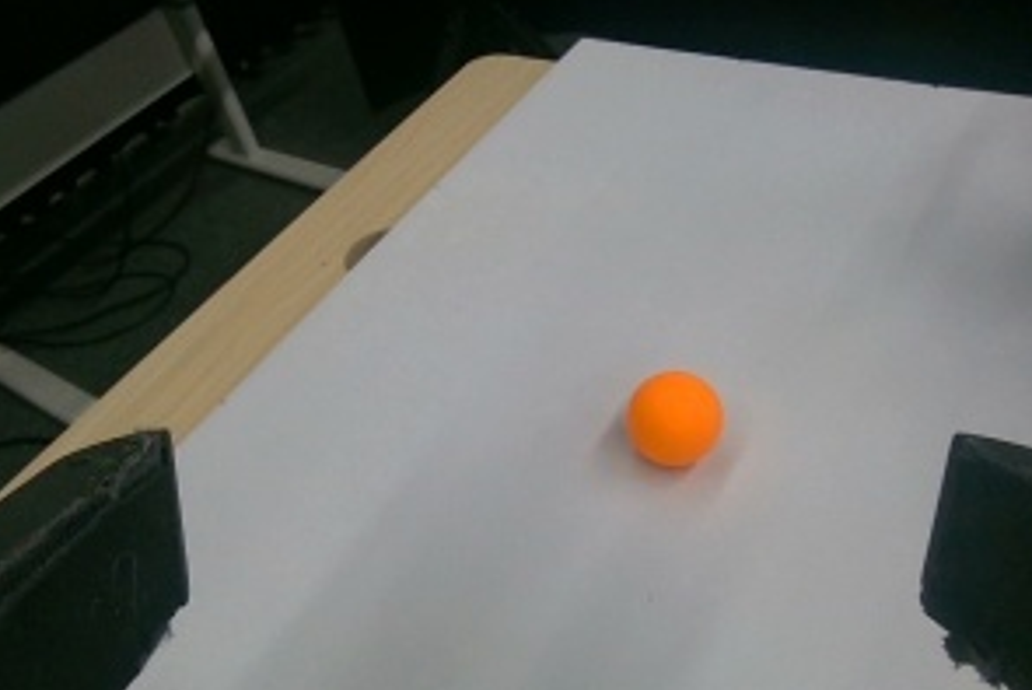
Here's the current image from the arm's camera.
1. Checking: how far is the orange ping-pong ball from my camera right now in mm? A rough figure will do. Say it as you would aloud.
three hundred thirteen millimetres
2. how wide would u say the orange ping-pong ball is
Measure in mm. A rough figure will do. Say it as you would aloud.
thirty-nine millimetres
